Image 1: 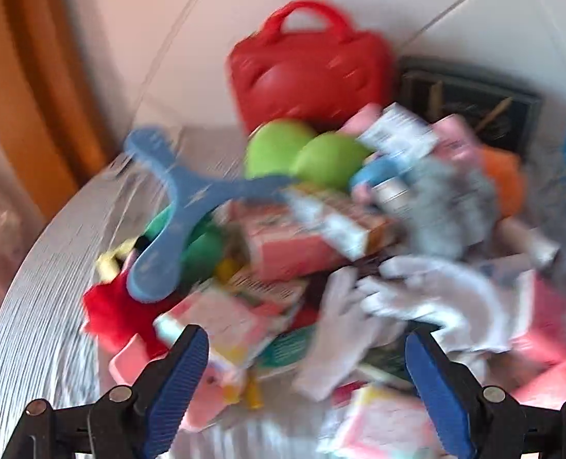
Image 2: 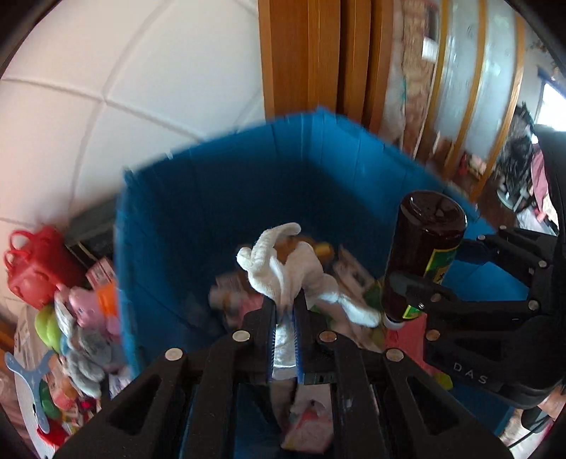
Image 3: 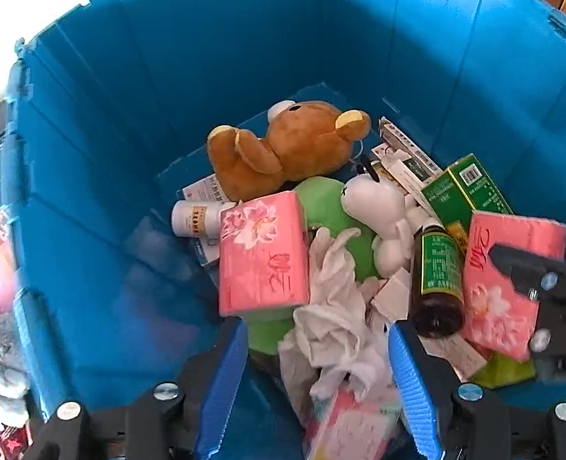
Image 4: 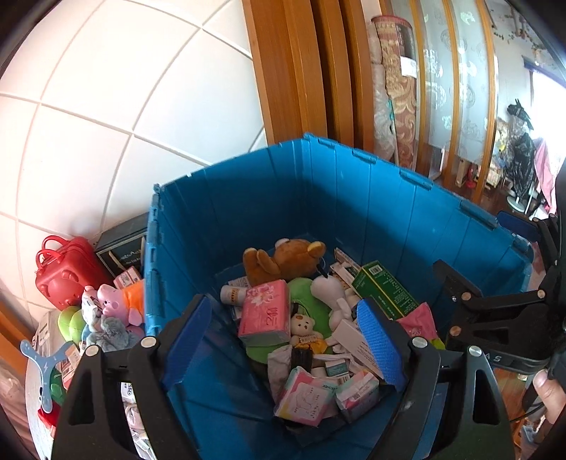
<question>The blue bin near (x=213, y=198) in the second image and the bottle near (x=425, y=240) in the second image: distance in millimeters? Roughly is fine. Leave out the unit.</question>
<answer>376</answer>
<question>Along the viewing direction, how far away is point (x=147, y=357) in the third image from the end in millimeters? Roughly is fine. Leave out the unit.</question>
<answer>119</answer>
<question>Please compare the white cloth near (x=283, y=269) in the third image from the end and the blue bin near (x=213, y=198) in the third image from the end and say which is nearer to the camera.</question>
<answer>white cloth</answer>
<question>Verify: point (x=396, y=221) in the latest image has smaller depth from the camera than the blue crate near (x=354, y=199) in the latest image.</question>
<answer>yes</answer>
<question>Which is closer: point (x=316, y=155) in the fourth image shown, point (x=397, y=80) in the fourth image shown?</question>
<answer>point (x=316, y=155) in the fourth image shown</answer>
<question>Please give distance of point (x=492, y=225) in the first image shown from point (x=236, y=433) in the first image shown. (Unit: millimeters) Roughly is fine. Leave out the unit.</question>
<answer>344</answer>
